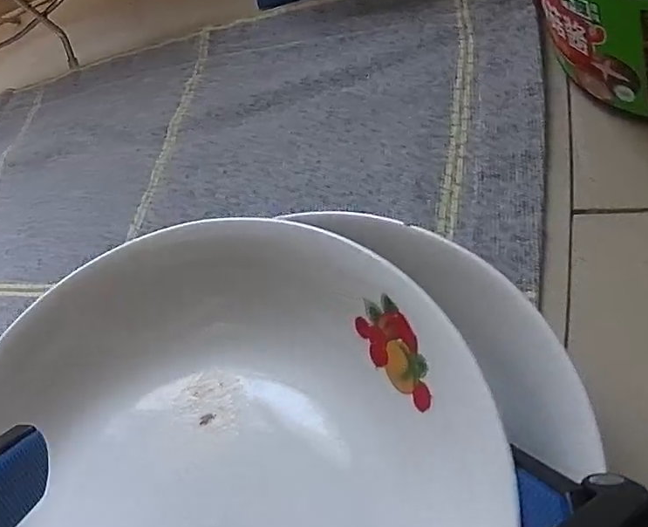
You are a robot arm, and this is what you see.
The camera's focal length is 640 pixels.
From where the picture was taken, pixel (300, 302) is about 6.3 in away.
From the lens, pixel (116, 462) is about 6.8 in away.
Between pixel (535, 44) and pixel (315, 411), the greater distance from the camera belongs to pixel (535, 44).
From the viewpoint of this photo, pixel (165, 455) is 6.7 in away.
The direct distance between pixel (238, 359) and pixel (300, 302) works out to 1.0 in.
